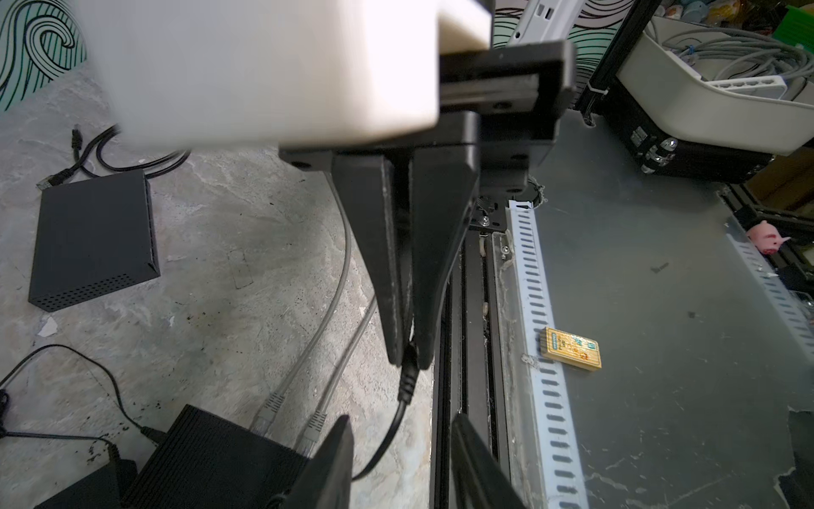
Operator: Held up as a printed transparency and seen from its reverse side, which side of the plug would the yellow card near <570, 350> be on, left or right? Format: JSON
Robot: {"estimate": "left"}
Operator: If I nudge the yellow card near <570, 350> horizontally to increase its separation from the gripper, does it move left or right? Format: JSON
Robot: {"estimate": "right"}
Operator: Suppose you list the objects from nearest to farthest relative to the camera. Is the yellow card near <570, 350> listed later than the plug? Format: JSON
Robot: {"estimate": "yes"}
